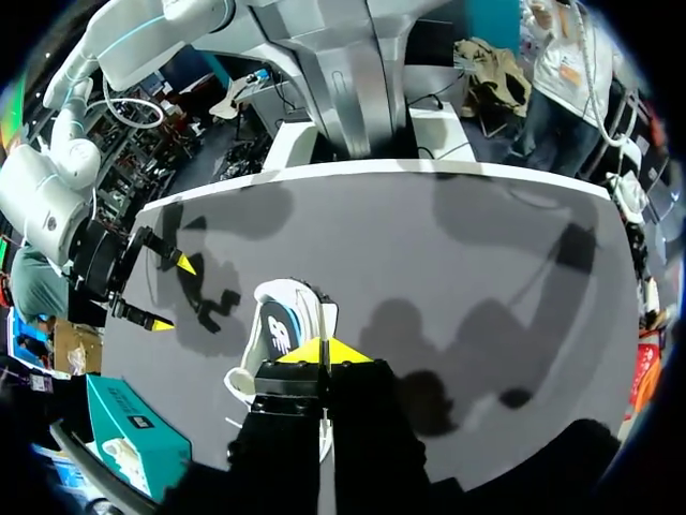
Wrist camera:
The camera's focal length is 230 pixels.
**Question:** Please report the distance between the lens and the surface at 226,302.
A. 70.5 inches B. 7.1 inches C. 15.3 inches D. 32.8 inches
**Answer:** C

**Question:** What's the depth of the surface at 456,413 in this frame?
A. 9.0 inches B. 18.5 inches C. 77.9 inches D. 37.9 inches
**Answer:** A

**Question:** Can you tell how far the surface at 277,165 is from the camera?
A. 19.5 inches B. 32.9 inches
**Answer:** B

